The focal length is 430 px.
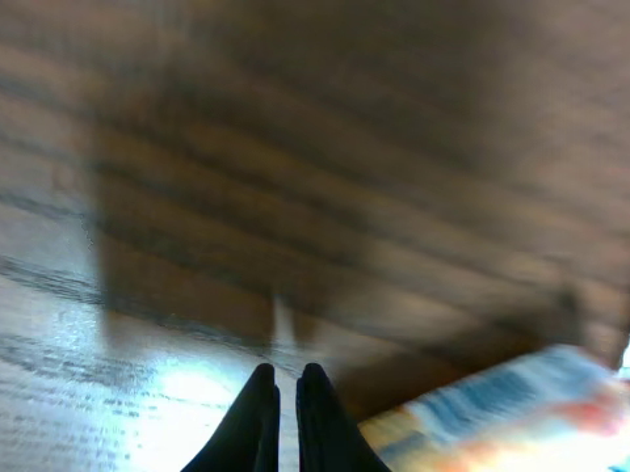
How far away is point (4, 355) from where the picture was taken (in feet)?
0.297

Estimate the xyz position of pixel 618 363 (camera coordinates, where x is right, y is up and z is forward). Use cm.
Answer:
(9.0, -3.8, 13.2)

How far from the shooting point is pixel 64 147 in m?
0.084

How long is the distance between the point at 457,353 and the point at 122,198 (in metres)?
0.094

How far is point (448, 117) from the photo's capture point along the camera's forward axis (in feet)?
0.332

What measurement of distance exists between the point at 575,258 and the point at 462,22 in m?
0.069

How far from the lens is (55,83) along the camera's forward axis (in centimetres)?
8.0

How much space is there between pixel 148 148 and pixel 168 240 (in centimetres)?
2.0

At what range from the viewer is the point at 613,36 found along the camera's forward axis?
10.5cm

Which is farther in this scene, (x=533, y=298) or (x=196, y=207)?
(x=533, y=298)

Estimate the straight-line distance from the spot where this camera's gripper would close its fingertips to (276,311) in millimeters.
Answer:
18

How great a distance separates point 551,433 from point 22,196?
12.4 cm

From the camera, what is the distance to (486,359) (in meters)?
0.121

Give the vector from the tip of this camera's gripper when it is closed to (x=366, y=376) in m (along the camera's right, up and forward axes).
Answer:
(0.021, -0.003, 0.018)

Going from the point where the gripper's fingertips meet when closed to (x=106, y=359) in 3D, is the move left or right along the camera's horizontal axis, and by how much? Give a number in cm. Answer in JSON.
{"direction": "left", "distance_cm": 4.1}

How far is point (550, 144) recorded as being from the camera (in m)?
0.109

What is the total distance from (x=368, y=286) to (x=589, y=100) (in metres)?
0.071

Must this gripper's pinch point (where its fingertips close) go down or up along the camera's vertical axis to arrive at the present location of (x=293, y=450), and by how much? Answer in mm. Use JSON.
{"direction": "down", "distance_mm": 24}

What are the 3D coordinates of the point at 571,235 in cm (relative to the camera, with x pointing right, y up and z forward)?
(6.8, 0.0, 11.7)

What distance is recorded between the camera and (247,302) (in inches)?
3.96

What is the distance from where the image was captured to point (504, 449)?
0.318 ft

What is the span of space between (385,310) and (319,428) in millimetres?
49

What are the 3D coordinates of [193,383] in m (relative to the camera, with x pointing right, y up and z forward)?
(-0.030, -0.036, 0.103)

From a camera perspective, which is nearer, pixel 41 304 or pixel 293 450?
pixel 41 304
